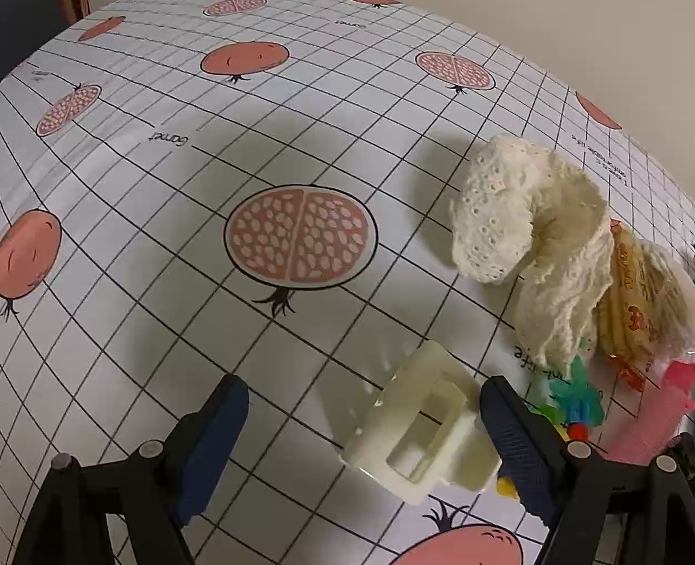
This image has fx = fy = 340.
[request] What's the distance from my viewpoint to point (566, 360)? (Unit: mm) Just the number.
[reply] 116
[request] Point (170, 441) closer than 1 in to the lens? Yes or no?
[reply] no
